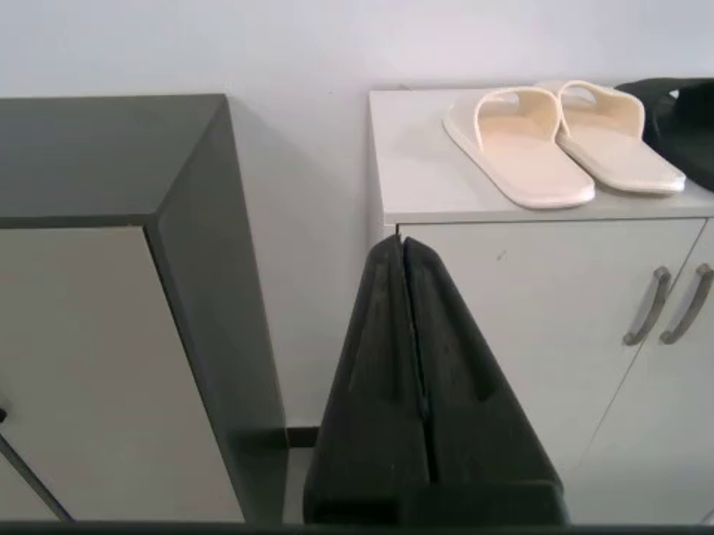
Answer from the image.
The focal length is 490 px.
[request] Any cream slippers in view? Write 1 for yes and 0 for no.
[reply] 1
